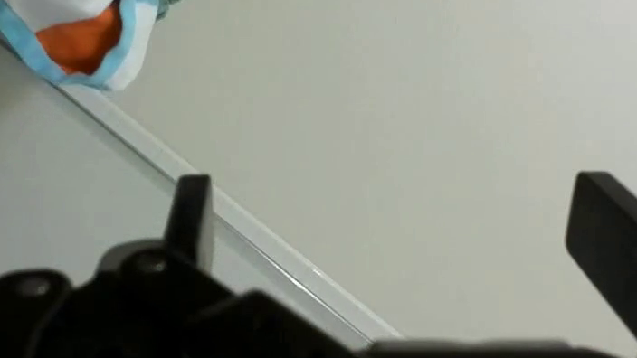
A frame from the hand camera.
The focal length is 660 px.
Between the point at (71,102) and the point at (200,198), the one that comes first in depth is the point at (200,198).
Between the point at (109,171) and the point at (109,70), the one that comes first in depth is the point at (109,70).
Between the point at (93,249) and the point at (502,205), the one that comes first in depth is the point at (93,249).
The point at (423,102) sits 116.9 cm from the camera.
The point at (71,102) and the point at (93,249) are 27.4 cm apart.
